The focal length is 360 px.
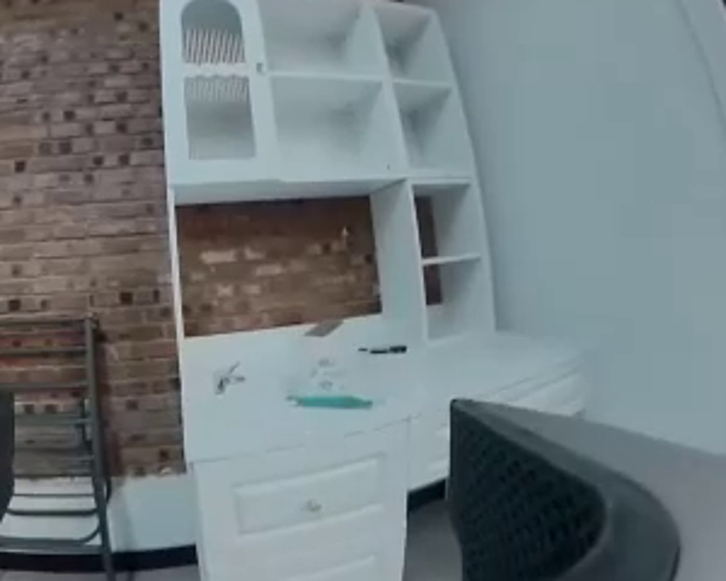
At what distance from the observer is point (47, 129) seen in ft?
2.666

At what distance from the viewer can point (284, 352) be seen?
1.179 m

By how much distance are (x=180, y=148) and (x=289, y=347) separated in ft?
2.333

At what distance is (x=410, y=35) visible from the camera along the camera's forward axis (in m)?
1.301

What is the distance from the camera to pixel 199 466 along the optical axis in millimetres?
526

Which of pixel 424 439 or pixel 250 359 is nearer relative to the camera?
pixel 424 439

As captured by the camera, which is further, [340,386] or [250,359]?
[250,359]

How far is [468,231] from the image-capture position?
132.4 centimetres

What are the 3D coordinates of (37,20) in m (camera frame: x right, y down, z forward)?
(-1.113, -0.985, 0.731)

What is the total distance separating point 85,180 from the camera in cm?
90.2

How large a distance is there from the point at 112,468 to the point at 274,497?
0.810 metres

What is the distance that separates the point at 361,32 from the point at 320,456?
1283 millimetres

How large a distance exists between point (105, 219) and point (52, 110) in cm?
44.9

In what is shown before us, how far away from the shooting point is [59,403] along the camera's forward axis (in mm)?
891

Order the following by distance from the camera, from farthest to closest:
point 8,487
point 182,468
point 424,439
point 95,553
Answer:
point 182,468 → point 95,553 → point 424,439 → point 8,487

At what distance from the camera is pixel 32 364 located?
2.766ft

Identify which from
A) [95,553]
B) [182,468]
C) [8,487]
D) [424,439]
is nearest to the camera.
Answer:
[8,487]

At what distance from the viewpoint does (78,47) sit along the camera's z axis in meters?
0.833

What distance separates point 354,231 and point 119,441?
1127 mm

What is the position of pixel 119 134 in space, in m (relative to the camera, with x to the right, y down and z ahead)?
(-0.785, -0.517, 0.948)

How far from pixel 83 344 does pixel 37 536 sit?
25.97 inches

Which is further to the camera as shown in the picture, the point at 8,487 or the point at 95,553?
the point at 95,553

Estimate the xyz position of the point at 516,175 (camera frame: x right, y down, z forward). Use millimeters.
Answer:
(530, -363, 1231)
